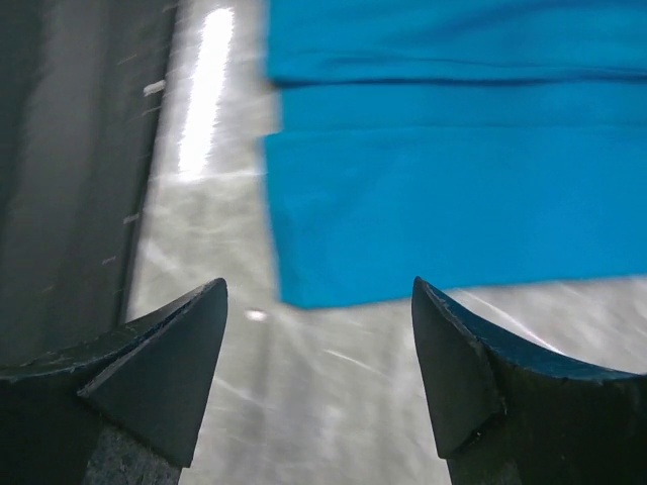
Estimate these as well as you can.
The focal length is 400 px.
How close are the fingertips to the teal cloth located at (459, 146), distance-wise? 16.7 centimeters
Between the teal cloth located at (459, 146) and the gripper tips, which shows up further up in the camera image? the teal cloth located at (459, 146)
